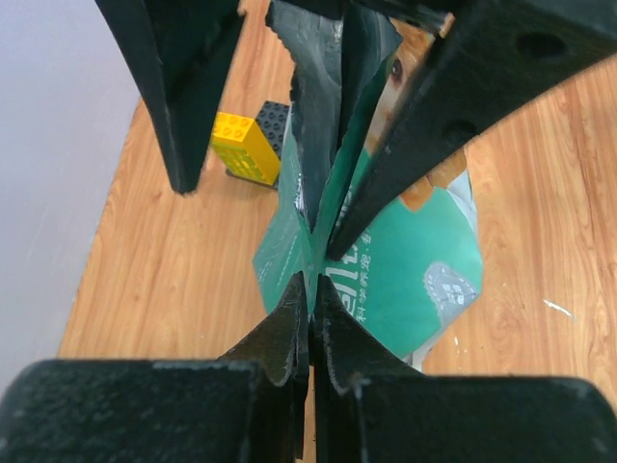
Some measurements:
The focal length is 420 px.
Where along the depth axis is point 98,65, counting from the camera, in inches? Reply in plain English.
The depth of point 98,65 is 24.3 inches.
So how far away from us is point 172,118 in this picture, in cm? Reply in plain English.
Relative to the camera, point 172,118 sits at a depth of 12.6 centimeters.
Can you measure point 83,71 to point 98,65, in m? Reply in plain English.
The segment joining point 83,71 and point 98,65 has a length of 0.035 meters.
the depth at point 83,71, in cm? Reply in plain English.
Measured from the camera, point 83,71 is 59.1 centimeters away.
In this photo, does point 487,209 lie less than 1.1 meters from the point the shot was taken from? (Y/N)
Y
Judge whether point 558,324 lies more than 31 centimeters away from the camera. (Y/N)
Y
